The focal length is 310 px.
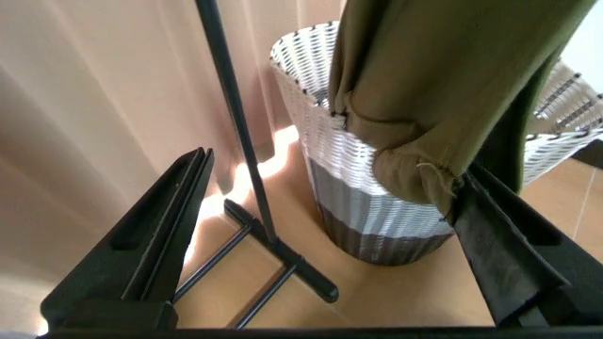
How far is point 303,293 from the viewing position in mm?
703

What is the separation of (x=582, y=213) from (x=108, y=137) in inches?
43.63

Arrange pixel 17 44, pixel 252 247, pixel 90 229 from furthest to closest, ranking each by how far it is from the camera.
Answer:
pixel 252 247
pixel 90 229
pixel 17 44

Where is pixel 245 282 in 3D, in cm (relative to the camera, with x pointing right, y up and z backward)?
(-12.1, -26.6, -71.0)

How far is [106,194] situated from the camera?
0.530 meters

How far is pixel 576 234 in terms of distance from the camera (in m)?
0.759

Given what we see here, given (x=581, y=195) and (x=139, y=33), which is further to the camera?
(x=581, y=195)

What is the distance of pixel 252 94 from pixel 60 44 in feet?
1.141

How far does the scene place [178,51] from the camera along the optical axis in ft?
1.617

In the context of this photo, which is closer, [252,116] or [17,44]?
[17,44]

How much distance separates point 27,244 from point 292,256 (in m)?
0.492

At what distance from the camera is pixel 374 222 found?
0.562m

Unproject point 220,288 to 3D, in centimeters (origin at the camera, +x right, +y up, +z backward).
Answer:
(-17.6, -27.6, -70.3)

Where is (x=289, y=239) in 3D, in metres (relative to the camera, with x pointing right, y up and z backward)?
(-0.020, -0.179, -0.772)

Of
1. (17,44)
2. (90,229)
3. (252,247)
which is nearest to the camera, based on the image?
(17,44)

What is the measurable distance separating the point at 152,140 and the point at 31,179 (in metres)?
0.177

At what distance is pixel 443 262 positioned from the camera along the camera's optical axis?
73.0 centimetres

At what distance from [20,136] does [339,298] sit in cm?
64.1

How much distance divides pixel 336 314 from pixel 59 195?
1.880 feet

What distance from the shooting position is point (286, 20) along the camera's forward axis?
24.95 inches

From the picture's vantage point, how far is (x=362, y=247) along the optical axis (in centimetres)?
66.9

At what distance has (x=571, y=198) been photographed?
0.822m

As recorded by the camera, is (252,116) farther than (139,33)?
Yes
